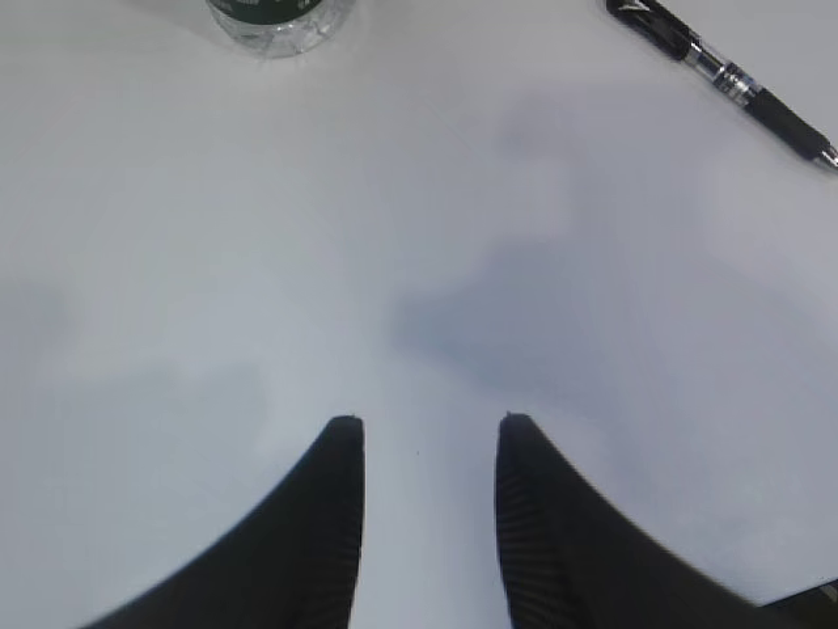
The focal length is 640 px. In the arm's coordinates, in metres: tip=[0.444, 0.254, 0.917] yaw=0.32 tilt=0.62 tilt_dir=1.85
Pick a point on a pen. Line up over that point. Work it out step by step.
Pen: pixel (727, 79)
Spot straight below the gripper: (416, 461)
Error right in the image ≈ 0.139 m
Error up in the image ≈ 0.168 m
Image right, in the arm's axes = (cos(yaw), sin(yaw)) = (cos(0.32), sin(0.32)) = (0.949, 0.315)
Image up, in the arm's axes = (-sin(yaw), cos(yaw)) = (-0.315, 0.949)
Move = error right × image right + error up × image up = 0.139 × (0.949, 0.315) + 0.168 × (-0.315, 0.949) = (0.079, 0.203) m
Target = tip + move = (0.444, 0.254) + (0.079, 0.203) = (0.523, 0.457) m
Distance to move = √(0.079² + 0.203²) = 0.218 m
Lined up before moving (within 0.02 m)? 0.218 ≥ 0.02, so no
